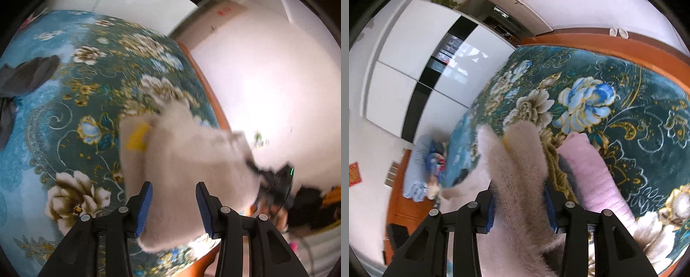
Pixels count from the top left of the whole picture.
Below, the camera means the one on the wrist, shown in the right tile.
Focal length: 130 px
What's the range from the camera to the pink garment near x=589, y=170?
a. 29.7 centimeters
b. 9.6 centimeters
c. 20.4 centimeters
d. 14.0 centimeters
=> c
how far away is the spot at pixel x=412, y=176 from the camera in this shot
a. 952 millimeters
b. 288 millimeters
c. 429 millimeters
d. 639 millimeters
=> a
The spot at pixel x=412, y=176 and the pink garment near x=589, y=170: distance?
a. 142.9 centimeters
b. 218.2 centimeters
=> a
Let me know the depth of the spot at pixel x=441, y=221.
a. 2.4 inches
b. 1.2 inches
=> a
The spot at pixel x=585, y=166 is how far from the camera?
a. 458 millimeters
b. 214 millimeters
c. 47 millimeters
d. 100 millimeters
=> b
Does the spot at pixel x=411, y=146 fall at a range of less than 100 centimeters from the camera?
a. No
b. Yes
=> a
